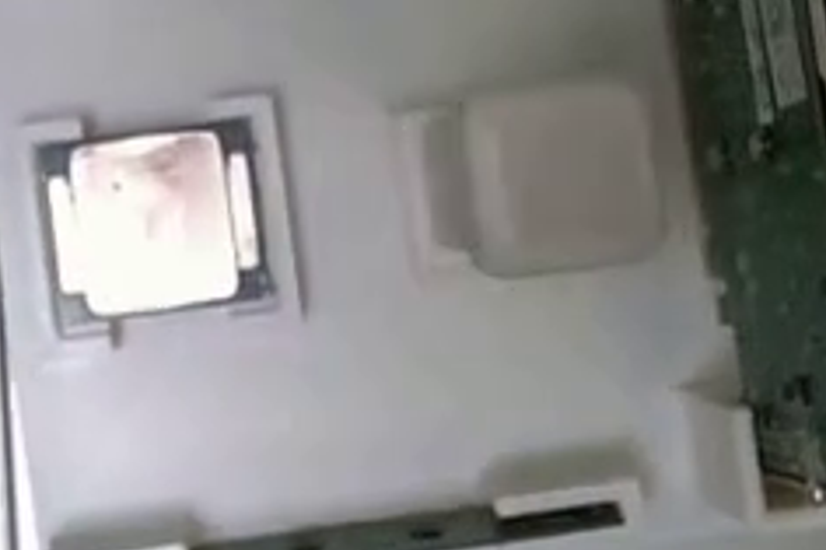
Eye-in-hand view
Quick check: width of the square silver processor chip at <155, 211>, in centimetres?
5.0 centimetres
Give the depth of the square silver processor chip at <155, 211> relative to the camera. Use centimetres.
33.3 centimetres
